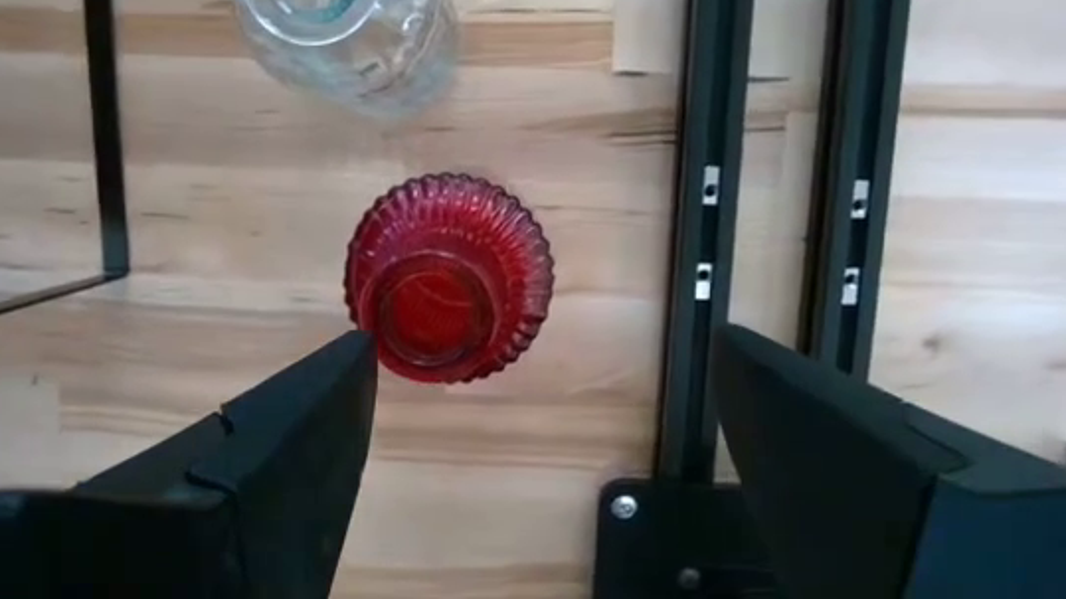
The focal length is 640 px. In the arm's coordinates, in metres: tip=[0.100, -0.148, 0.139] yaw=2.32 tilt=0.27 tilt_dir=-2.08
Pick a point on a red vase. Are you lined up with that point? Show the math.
Red vase: at (447, 277)
Where the gripper would land: (546, 299)
Offset right in the picture ≈ -0.022 m
Offset up in the picture ≈ 0.007 m
Picture right, in the arm's axes = (cos(yaw), sin(yaw)) = (cos(2.32), sin(2.32)) = (-0.681, 0.732)
Picture up, in the arm's axes = (-sin(yaw), cos(yaw)) = (-0.732, -0.681)
Move = offset right × picture right + offset up × picture up = -0.022 × (-0.681, 0.732) + 0.007 × (-0.732, -0.681) = (0.010, -0.021) m
Goal = tip + move = (0.100, -0.148) + (0.010, -0.021) = (0.110, -0.169) m
Length of the move = √(0.010² + (-0.021)²) = 0.023 m
Lined up (within 0.02 m)? 0.023 ≥ 0.02, so no
